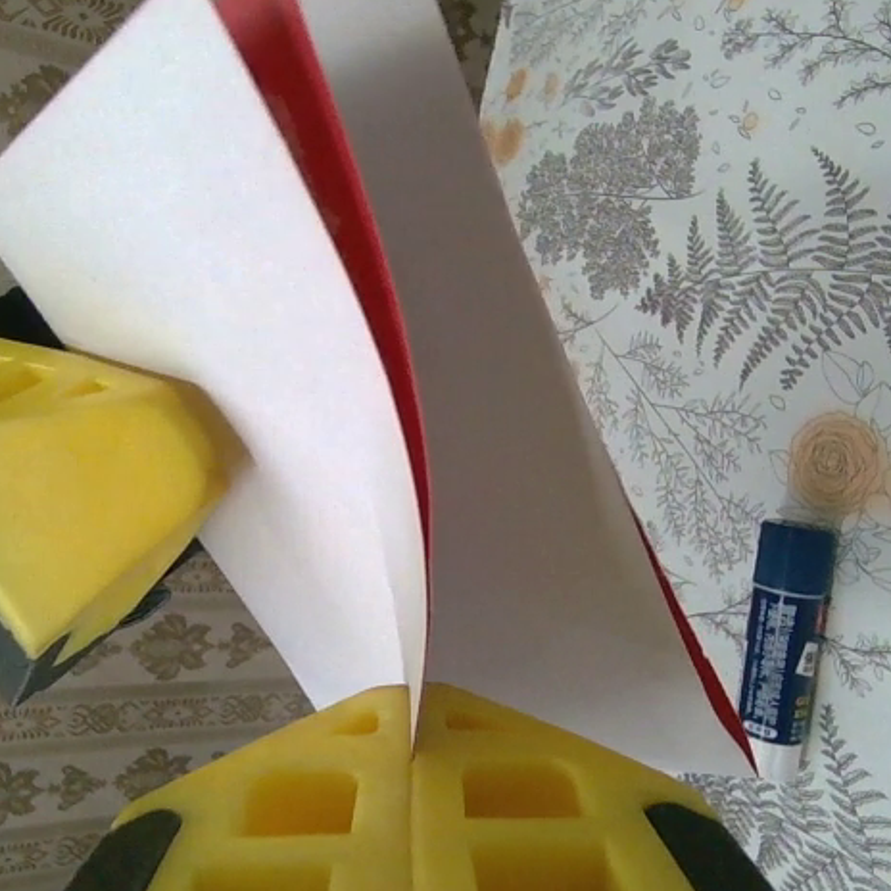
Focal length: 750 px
Operator: How long is the glue stick at (784, 628) in actual size in inches? Number only.
Robot: 4.0
Operator: How far back from the lens is the glue stick at (784, 628) in inches? Number only.
Robot: 10.9
